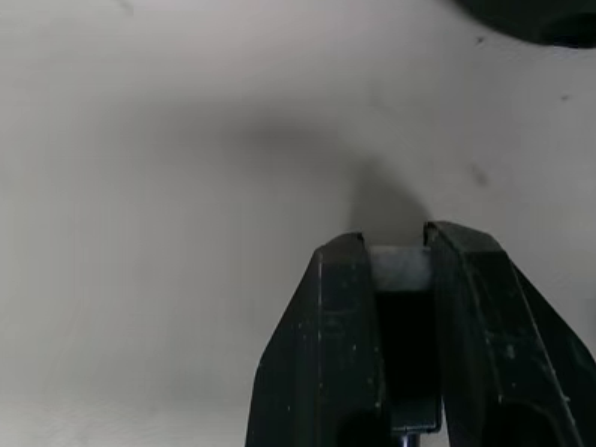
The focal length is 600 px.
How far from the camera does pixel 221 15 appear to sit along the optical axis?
0.12 metres

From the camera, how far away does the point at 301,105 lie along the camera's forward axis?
116 millimetres

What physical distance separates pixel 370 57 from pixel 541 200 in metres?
0.04

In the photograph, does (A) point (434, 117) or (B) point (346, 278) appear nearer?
(B) point (346, 278)

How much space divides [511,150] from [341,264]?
0.05 metres

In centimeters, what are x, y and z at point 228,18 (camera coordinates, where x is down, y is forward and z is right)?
(-4.1, 11.7, -1.4)

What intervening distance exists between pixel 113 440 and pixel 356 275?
0.221 feet

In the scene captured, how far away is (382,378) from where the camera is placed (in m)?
0.07

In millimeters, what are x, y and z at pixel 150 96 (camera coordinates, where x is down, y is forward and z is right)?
(-25, 118, -29)

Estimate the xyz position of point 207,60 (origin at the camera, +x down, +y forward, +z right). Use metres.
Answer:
(-0.032, 0.117, -0.018)

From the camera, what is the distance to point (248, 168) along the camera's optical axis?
11.6 centimetres

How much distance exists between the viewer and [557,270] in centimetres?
11.4

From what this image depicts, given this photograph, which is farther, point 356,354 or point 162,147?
point 162,147

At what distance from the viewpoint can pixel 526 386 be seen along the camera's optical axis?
62 mm

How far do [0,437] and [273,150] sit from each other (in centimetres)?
7.6

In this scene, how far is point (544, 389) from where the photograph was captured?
0.06 meters

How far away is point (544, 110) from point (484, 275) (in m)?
0.05

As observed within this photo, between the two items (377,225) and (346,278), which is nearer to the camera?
(346,278)

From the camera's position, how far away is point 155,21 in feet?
0.39

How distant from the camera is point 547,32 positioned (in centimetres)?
10.7

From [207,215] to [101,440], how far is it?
47 mm
